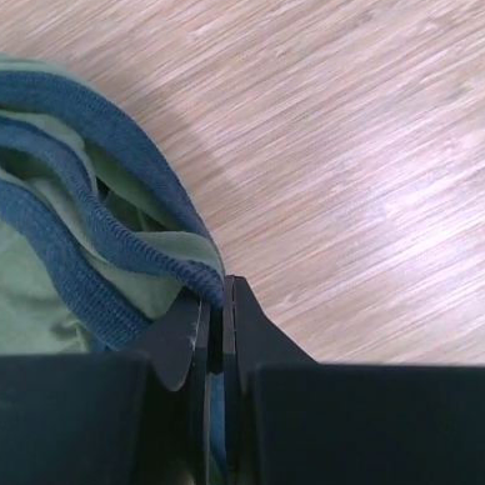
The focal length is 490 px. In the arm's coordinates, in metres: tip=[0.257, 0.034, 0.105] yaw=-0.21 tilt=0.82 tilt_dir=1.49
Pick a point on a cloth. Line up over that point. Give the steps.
Cloth: at (16, 219)
Where the gripper would land: (248, 255)
Offset right in the image ≈ -0.073 m
Offset up in the image ≈ 0.019 m
Image right, in the arm's axes = (cos(yaw), sin(yaw)) = (cos(-0.21), sin(-0.21)) = (0.978, -0.208)
Image up, in the arm's axes = (-sin(yaw), cos(yaw)) = (0.208, 0.978)
Move = offset right × image right + offset up × image up = -0.073 × (0.978, -0.208) + 0.019 × (0.208, 0.978) = (-0.067, 0.034) m
Target = tip + move = (0.257, 0.034) + (-0.067, 0.034) = (0.190, 0.068) m
Length of the move = √((-0.067)² + 0.034²) = 0.075 m
Lined up before the move (within 0.02 m)? 0.075 ≥ 0.02, so no
